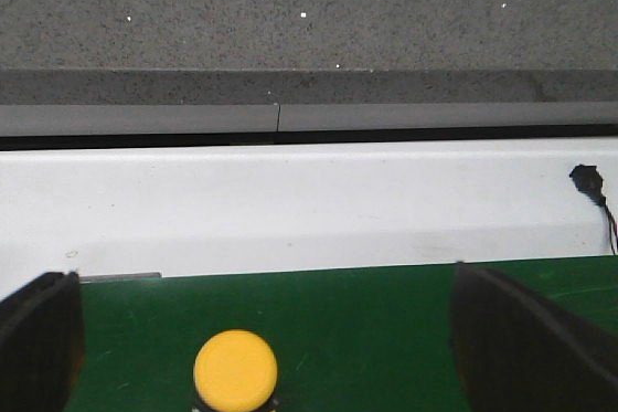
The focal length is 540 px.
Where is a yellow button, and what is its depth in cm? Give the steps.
Location: (236, 363)
Edge pixels: (194, 371), (276, 371)
Span in pixels = 276 - 194 = 82 px
Physical span ≈ 3.8 cm
Depth = focal length × physical span / span in pixels = 540 × 3.8 / 82 = 25.0 cm
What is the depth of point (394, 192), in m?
0.500
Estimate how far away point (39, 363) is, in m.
0.082
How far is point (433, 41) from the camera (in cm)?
49.3
